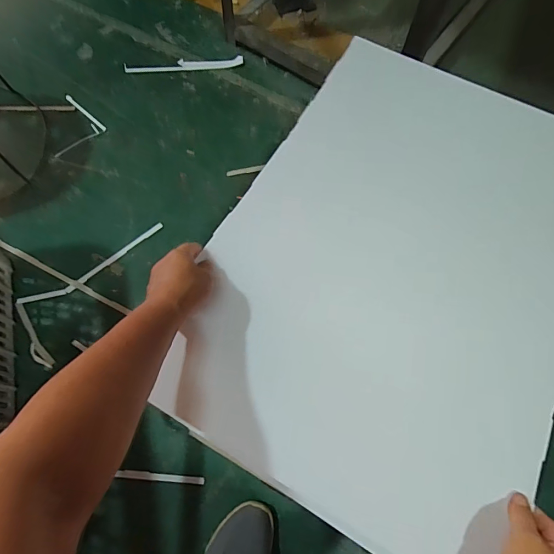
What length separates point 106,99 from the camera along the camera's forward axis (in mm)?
946

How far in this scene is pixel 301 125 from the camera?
59.4 centimetres

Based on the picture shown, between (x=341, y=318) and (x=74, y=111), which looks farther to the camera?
(x=74, y=111)

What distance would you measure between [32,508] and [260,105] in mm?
944

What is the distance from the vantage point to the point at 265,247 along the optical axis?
1.827 ft

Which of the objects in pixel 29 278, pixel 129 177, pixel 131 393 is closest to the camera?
pixel 131 393

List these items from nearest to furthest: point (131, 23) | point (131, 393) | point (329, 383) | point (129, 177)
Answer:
1. point (131, 393)
2. point (329, 383)
3. point (129, 177)
4. point (131, 23)

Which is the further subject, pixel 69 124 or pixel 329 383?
pixel 69 124

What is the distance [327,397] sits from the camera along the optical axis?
56.8 cm

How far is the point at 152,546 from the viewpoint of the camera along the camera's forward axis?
2.111 feet

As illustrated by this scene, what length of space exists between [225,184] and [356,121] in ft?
1.246

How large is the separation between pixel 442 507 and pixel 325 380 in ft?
0.702

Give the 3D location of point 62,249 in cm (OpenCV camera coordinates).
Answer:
(-46.0, -5.9, 80.7)

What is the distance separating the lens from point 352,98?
0.610 meters

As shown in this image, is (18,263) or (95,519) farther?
(18,263)

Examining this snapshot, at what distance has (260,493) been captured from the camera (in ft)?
2.157

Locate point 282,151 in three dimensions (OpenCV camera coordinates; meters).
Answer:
(0.009, -0.192, 0.574)

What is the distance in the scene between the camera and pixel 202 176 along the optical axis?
0.885 meters

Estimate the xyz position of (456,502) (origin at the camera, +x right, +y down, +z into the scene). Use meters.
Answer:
(0.223, 0.281, 0.468)

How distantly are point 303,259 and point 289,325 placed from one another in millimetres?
104

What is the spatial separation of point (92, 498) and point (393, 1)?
4.432ft

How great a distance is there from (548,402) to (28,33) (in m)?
1.420

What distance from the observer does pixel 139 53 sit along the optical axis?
1.002 m
